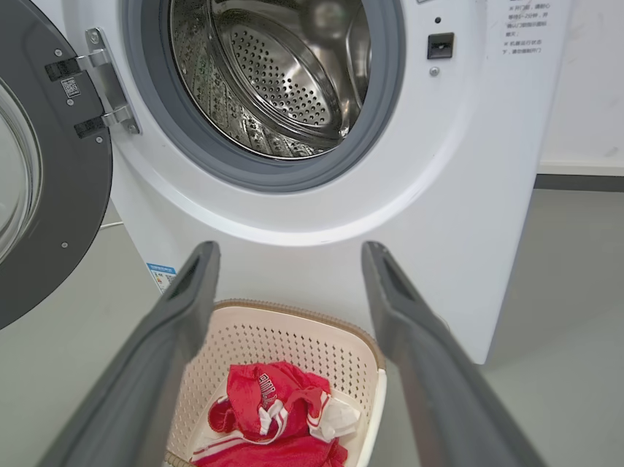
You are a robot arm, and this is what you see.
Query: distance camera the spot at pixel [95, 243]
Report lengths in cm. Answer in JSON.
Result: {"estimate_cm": 106.3}
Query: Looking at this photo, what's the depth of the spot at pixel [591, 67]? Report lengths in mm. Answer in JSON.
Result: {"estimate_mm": 802}
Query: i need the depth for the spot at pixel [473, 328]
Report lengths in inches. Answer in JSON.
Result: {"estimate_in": 21.1}
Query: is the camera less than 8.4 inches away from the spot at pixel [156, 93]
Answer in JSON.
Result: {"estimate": false}
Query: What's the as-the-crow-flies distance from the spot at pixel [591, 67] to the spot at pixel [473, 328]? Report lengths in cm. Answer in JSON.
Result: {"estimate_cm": 67.3}
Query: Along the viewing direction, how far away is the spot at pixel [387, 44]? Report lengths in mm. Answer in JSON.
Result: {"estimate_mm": 357}
